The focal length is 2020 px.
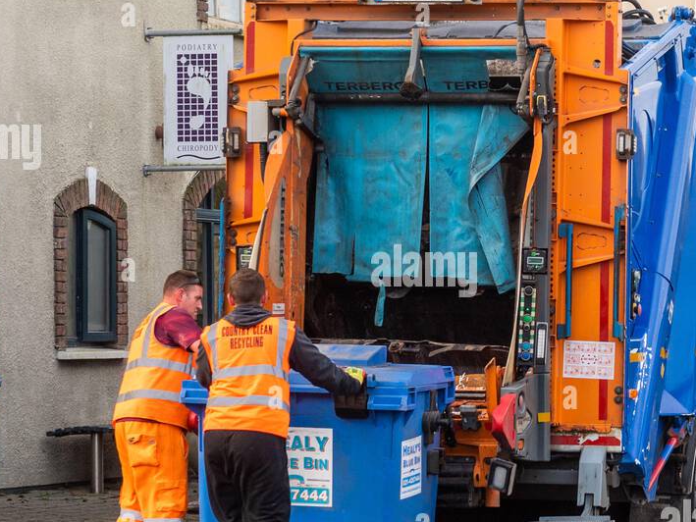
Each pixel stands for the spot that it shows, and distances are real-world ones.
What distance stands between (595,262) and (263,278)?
71.9 inches

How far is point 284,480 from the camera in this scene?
917 cm

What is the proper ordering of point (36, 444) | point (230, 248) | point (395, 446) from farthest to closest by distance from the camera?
1. point (36, 444)
2. point (230, 248)
3. point (395, 446)

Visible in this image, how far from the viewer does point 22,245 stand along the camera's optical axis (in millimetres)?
15937

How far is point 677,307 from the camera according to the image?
11.2 m

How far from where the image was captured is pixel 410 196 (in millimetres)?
11103

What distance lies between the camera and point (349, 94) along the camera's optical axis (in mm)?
11107

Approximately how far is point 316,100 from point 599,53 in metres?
1.61

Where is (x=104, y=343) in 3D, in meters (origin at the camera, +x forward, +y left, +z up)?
(17.09, 2.05, -0.70)

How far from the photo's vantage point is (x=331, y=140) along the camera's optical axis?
11.2 metres

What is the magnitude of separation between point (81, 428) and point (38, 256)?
140cm

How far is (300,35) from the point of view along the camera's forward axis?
1107cm

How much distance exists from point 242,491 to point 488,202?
8.50 ft

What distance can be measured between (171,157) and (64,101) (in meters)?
0.96

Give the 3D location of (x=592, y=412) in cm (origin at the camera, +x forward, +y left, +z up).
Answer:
(1063, -129, -80)

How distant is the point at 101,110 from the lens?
55.2 feet

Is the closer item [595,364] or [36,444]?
[595,364]

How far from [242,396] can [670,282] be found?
9.74 feet

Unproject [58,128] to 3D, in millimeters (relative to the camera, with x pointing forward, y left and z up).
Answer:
(16322, 2317, 1063)

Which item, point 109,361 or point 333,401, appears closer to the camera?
point 333,401

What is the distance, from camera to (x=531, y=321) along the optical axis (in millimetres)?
10490

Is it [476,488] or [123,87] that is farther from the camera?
[123,87]

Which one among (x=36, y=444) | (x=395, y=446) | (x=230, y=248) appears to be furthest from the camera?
(x=36, y=444)
